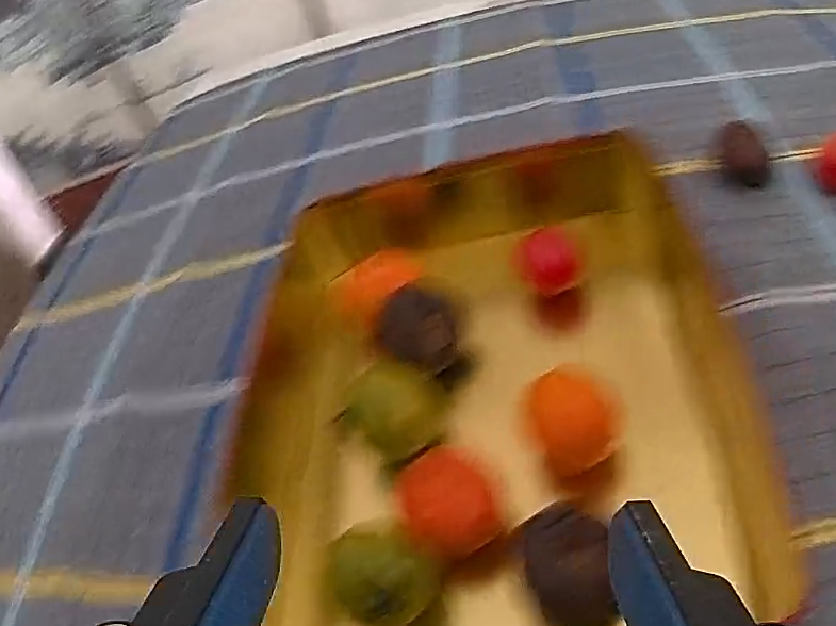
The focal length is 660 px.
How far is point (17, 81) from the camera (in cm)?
126.5
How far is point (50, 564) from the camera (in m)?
0.269
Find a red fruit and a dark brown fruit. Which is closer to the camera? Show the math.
Red fruit: at (546, 259), depth ≈ 28.0 cm
Dark brown fruit: at (564, 547), depth ≈ 18.6 cm
Depths: 18.6 < 28.0
Closer to the camera: dark brown fruit
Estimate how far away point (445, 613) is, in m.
0.209
